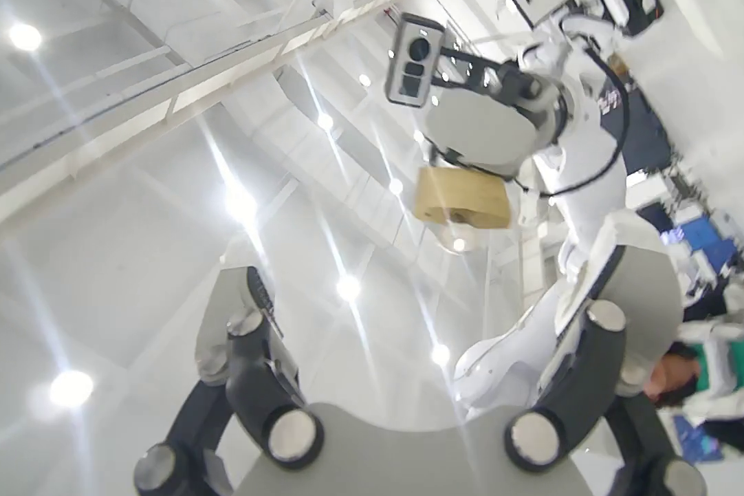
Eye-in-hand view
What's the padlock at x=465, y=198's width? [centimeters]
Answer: 2.8 centimeters
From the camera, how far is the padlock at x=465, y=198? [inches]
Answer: 6.1 inches
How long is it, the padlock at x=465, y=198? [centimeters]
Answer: 4.6 centimeters
